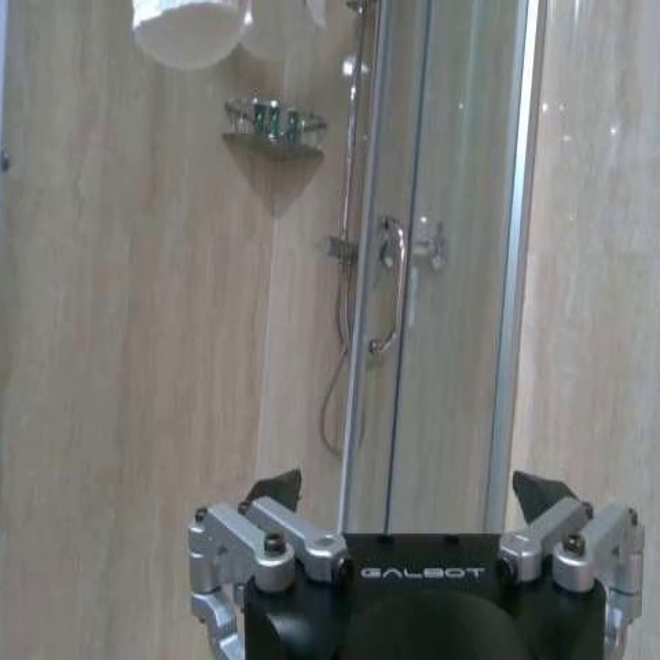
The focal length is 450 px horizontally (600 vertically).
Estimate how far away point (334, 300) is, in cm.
123.4
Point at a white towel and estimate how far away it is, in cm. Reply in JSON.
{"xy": [183, 33], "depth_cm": 43.1}
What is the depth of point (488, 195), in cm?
94.2
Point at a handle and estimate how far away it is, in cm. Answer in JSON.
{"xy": [391, 226], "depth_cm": 63.3}
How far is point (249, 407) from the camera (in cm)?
138.7
